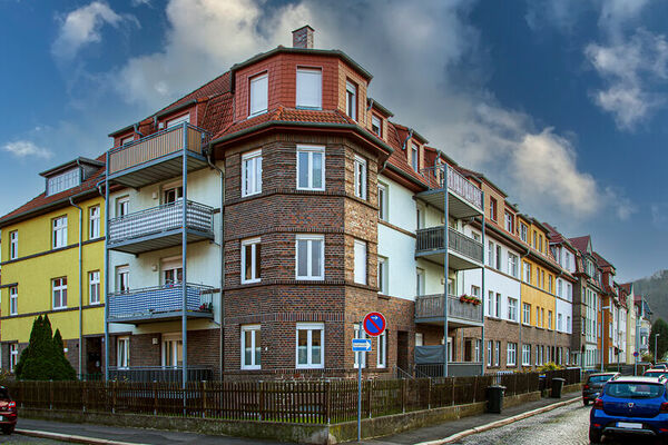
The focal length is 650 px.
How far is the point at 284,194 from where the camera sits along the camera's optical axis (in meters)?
20.8

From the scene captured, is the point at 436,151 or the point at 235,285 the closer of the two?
the point at 235,285

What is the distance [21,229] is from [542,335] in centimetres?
3361

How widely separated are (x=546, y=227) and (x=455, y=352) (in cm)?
2552

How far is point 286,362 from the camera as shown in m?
19.8

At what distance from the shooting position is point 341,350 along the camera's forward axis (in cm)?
2025

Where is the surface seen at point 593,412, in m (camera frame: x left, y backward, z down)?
(-6.12, -15.39, 4.47)

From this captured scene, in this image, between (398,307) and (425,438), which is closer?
(425,438)

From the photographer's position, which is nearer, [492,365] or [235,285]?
[235,285]

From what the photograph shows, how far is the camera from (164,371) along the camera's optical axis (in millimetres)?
22672

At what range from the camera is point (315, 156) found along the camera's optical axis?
2142 cm

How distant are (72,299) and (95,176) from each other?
5.75 meters

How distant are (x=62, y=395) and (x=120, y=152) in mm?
9271

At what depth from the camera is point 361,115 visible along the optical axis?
23297 millimetres

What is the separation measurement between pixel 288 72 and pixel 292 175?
3.58 meters

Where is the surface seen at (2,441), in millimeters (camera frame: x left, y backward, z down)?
(8124, -16031, 5366)

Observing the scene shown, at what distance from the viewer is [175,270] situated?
24.8m

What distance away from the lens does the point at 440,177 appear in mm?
29953

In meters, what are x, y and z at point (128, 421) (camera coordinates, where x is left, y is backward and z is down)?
(5.80, -18.47, 5.62)

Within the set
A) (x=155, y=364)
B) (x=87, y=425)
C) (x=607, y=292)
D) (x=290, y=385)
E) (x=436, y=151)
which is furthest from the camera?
(x=607, y=292)

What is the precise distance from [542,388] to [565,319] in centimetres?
2230

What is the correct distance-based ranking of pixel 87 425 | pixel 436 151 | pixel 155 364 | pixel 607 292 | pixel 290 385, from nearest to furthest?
pixel 290 385
pixel 87 425
pixel 155 364
pixel 436 151
pixel 607 292

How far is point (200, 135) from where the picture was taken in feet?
77.5
